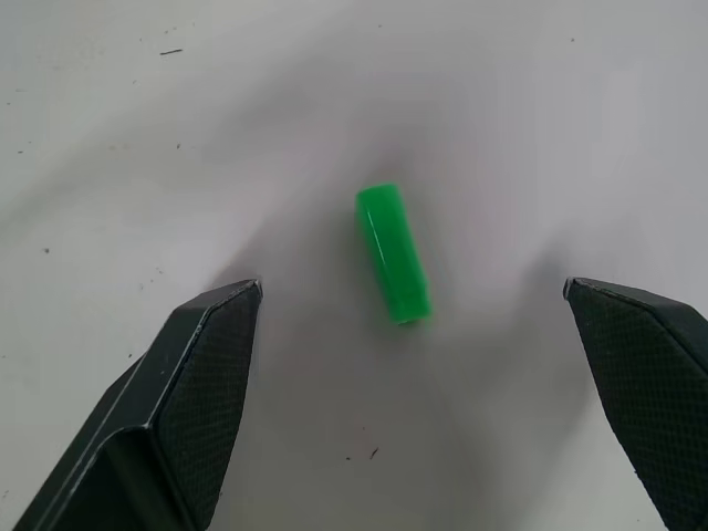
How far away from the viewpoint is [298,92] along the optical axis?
123 millimetres

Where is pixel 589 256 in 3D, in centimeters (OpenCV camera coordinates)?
(6.7, -0.3, 12.1)

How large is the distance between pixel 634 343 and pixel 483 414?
3.9cm

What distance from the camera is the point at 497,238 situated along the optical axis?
4.68 inches

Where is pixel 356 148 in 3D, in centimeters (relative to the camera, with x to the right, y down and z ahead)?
(0.2, -3.2, 12.1)

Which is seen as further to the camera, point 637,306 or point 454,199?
point 454,199

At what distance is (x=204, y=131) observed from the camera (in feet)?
0.381

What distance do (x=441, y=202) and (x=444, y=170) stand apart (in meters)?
0.010

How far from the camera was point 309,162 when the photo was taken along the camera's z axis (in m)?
0.118

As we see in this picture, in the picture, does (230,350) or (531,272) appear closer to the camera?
(230,350)

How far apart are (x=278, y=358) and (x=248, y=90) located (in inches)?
2.91

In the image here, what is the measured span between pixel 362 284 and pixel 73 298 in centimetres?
6.9

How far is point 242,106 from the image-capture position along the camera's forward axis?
0.391ft

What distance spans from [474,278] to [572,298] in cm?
2.4

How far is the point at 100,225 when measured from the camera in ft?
0.350

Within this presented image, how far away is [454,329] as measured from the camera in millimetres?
109

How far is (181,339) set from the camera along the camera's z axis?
2.66 inches

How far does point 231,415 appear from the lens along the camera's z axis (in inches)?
3.18

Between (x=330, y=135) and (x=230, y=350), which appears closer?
(x=230, y=350)

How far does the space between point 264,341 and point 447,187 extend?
0.064m

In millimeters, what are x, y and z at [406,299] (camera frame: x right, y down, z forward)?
(13, 7, 95)
